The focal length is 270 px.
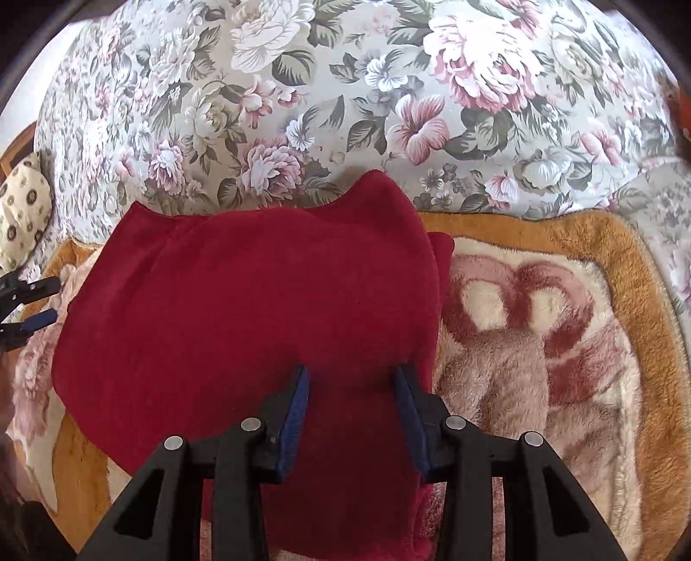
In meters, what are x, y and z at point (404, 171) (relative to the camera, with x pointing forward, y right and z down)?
(0.223, 0.054, -0.127)

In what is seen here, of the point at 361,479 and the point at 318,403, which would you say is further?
the point at 318,403

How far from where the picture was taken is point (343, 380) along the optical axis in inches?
4.79

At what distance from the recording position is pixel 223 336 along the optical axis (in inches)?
5.43

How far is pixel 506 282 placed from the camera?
0.171m

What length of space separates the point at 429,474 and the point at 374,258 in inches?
4.61

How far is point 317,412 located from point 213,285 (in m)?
0.106

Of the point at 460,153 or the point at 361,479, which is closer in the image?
the point at 361,479

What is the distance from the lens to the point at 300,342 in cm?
13.2

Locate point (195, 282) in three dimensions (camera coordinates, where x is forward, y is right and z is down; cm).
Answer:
(16.2, -10.5, -1.6)

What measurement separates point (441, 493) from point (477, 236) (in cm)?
20.2

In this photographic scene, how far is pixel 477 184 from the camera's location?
21.4 centimetres

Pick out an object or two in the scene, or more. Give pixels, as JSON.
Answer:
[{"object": "spotted pillow", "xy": [22, 212]}]

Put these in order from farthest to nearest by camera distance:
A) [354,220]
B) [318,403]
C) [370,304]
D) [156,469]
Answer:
[354,220]
[370,304]
[318,403]
[156,469]

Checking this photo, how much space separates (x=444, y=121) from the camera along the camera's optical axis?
183 millimetres

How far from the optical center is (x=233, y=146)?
0.754ft

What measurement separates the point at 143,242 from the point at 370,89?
10.81 inches

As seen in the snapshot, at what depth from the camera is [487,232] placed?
212 millimetres
